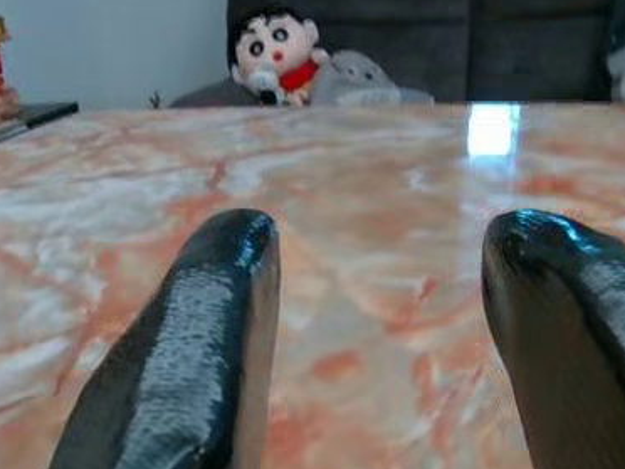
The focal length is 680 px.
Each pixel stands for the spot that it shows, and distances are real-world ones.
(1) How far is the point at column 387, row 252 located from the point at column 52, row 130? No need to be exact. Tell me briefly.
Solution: Around 58 centimetres, point to point.
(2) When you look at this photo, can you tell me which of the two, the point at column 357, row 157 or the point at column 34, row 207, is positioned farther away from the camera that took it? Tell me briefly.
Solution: That's the point at column 357, row 157.
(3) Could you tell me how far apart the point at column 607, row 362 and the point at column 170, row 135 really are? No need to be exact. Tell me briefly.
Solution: It's about 75 centimetres.
